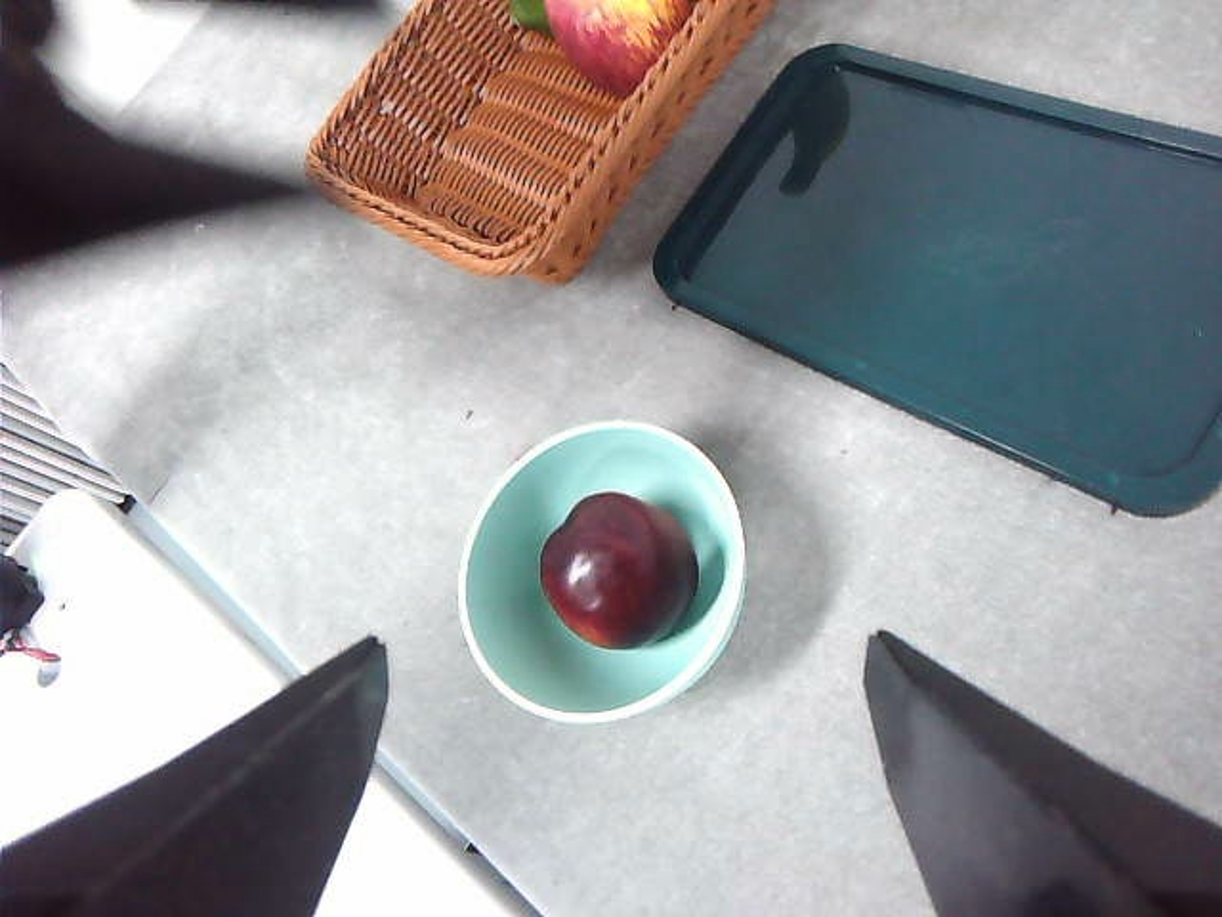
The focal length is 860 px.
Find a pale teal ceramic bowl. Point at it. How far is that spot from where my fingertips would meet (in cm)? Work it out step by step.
Where the fingertips would meet: pixel (633, 662), depth ≈ 12.3 cm
Pale teal ceramic bowl: pixel (558, 677), depth ≈ 34.3 cm
Forward = object depth - fingertip depth = 34.3 - 12.3 = 22.0 cm
Right of the fingertips ≈ -2.8 cm
Down from the fingertips ≈ 5.9 cm
Total distance = √(forward² + right² + down²) = √(22.0² + (-2.8)² + 5.9²) = 22.9 cm
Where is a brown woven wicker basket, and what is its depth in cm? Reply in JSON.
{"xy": [468, 142], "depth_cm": 52.5}
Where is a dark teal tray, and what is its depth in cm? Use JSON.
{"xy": [990, 256], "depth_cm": 38.0}
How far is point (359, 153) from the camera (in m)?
0.51
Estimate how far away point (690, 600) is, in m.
0.35
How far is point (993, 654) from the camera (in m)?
0.32
